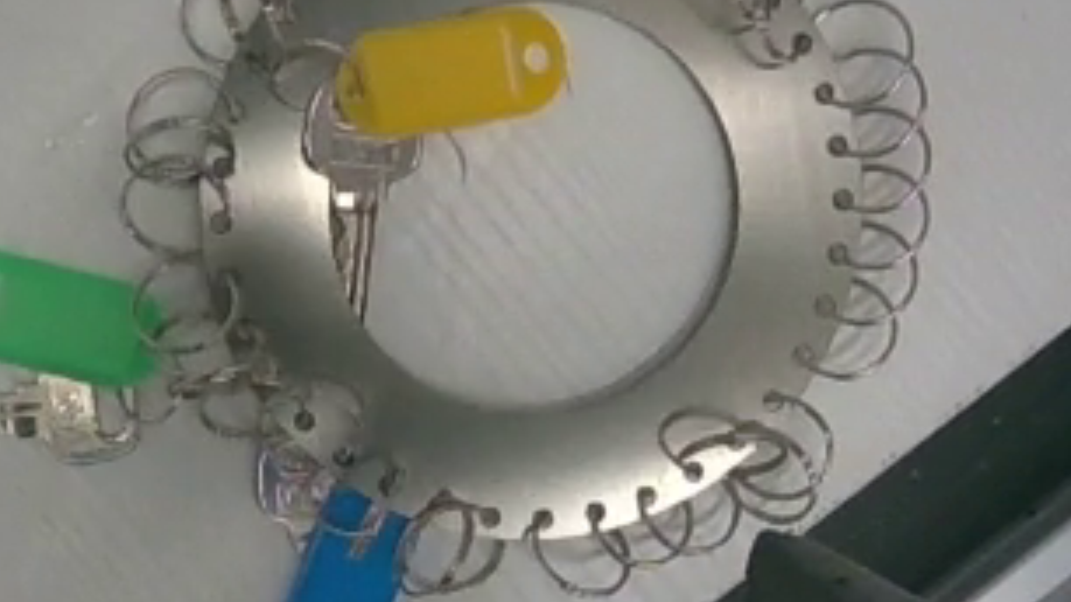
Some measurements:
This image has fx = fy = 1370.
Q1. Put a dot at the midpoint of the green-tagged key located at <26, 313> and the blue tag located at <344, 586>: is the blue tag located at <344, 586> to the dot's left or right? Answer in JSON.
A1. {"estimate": "right"}

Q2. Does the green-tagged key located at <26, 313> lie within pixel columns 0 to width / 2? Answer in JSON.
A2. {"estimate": "yes"}

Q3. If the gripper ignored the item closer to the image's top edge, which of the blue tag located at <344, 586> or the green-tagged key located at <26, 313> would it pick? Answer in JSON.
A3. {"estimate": "the blue tag"}

